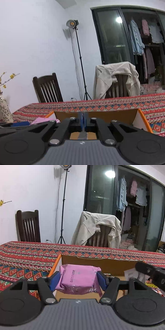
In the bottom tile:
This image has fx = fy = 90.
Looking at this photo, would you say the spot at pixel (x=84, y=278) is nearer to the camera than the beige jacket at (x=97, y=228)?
yes
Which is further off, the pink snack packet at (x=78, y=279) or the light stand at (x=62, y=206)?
the light stand
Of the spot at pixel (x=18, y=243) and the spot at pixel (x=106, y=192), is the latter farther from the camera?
yes
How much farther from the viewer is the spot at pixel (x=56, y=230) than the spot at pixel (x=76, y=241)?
56.7cm
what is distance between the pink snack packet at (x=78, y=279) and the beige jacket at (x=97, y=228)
102.0cm
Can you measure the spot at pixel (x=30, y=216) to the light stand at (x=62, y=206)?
89.8cm
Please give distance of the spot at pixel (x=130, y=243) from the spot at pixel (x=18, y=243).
358.1cm
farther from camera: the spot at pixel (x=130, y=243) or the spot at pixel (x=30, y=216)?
the spot at pixel (x=130, y=243)
